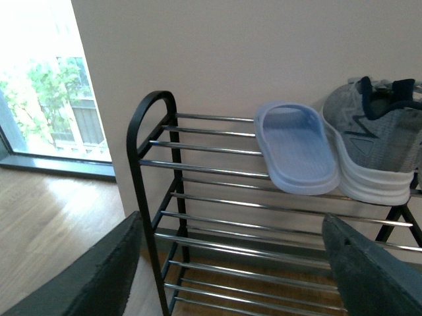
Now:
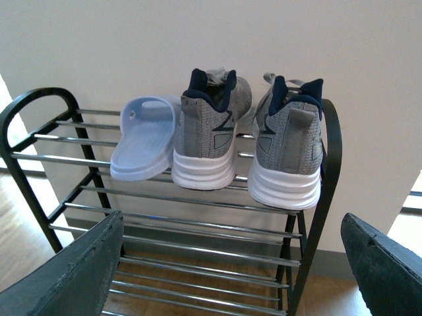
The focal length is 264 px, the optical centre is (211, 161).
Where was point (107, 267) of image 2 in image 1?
on the gripper
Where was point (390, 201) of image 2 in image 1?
hidden
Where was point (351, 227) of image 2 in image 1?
on the gripper
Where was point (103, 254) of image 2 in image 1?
on the gripper
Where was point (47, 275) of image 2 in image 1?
on the gripper
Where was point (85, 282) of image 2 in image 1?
on the gripper
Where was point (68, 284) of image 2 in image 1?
on the gripper
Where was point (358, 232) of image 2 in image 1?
on the gripper
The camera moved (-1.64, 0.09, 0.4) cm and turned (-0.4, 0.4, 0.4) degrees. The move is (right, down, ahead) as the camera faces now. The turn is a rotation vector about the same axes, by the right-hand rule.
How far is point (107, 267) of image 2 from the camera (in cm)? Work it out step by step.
Match in image 1: it moves with the camera, so can't triangulate
Estimated depth ≈ 8.6 cm
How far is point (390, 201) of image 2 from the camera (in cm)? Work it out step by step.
Match in image 1: hidden, so can't triangulate
Estimated depth ≈ 57.5 cm
